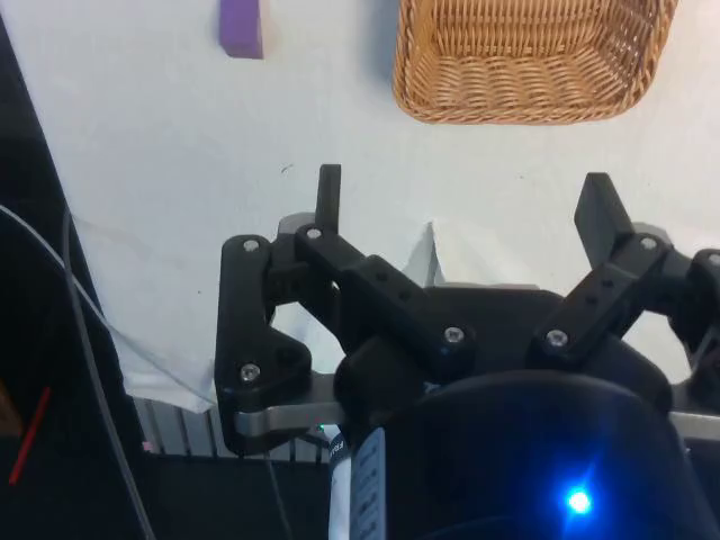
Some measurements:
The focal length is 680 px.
Give the depth of pixel (191, 126) relative to the camera. No need to be exact.
around 25 inches

Give the depth of pixel (414, 234) relative to the camera. No need to be exact.
around 28 inches

Give the depth of pixel (465, 249) relative to the camera. No need to be exact.
around 28 inches

Give the depth of pixel (279, 105) relative to the camera. No need to be exact.
around 24 inches

Give the depth of pixel (10, 279) relative to the camera. No need to be exact.
around 61 inches

Give the depth of pixel (581, 263) relative to the camera. No need to be exact.
around 29 inches

